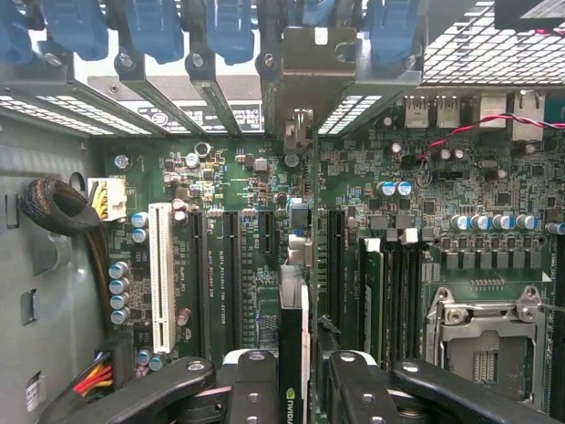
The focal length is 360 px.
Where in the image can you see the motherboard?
(225, 194)

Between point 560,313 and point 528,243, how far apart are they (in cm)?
5.1

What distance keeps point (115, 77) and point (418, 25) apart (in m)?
0.09

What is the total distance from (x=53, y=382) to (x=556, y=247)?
29.3 centimetres

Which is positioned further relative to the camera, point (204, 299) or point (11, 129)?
point (204, 299)

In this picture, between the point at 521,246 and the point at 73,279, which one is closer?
the point at 73,279

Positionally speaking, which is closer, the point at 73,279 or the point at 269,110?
the point at 269,110

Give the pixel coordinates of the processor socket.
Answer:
(485, 336)

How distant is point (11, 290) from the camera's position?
0.14m

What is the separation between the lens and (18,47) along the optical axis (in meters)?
0.09

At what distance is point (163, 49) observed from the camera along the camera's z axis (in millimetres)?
94

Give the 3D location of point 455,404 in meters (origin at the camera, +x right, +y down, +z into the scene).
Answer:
(0.041, 0.045, 0.084)

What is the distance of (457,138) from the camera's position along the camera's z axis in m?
0.21

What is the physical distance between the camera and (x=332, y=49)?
3.88 inches

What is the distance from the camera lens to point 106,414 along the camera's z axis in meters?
0.08

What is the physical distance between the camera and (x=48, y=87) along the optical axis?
0.11 m

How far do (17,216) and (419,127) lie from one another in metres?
0.20

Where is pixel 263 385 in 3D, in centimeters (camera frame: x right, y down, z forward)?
(-0.5, 4.4, 8.9)

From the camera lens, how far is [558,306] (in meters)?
0.22

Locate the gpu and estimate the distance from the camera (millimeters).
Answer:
[292,331], 125 millimeters
